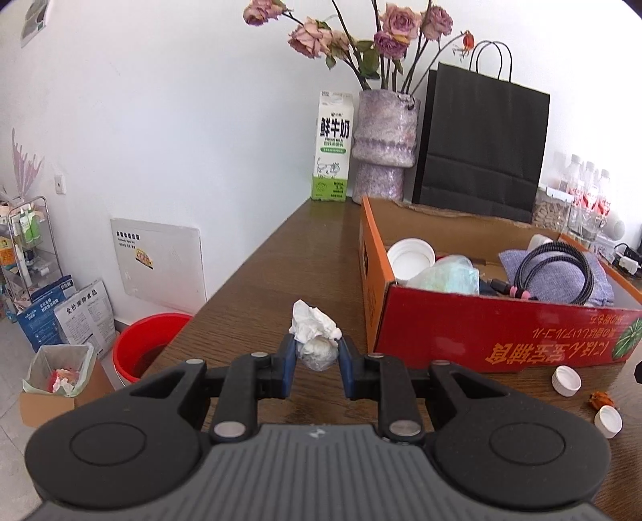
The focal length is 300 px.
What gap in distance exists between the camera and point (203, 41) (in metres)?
0.591

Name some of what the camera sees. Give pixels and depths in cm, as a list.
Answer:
- milk carton (333, 148): 57.4 cm
- black paper bag (482, 140): 48.9 cm
- red cardboard box (462, 333): 17.1 cm
- flower vase (385, 144): 52.3 cm
- crumpled white tissue (315, 333): 13.6 cm
- red bucket (149, 345): 90.2 cm

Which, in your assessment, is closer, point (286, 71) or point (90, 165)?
point (286, 71)

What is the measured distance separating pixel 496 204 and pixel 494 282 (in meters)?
0.347

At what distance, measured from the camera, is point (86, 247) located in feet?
3.326

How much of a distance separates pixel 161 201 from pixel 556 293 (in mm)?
974

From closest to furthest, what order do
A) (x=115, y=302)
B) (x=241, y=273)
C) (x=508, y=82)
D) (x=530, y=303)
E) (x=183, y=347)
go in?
(x=530, y=303)
(x=183, y=347)
(x=241, y=273)
(x=508, y=82)
(x=115, y=302)

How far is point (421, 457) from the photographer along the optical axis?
48 millimetres

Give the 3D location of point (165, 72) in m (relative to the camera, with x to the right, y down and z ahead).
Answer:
(-0.443, -0.565, 0.646)

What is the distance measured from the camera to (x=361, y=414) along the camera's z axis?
0.550 feet

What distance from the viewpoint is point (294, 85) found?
61.5 centimetres

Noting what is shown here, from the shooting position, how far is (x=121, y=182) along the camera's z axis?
0.834 meters

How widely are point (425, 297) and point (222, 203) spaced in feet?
2.414

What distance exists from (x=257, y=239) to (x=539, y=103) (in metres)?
0.775

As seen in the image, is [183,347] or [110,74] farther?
[110,74]

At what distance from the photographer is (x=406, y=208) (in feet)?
1.206

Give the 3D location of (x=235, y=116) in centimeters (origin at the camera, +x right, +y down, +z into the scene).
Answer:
(-21.2, -38.8, 67.6)

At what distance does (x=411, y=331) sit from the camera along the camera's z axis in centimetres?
17.4
